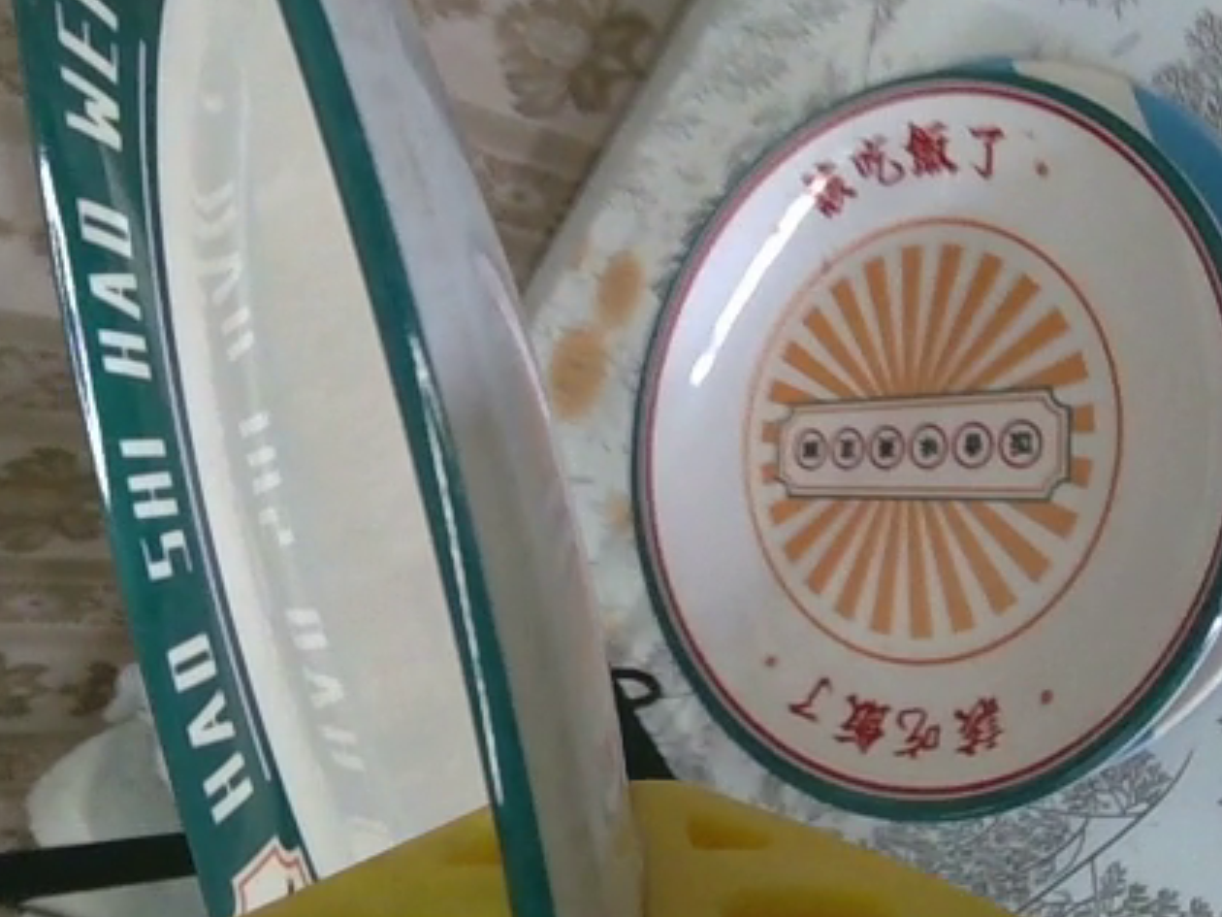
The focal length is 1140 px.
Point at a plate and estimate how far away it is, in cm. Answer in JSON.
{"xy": [955, 414], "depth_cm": 31.0}
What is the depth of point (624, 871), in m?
0.065
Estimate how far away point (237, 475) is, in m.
0.201
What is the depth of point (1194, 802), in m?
0.265
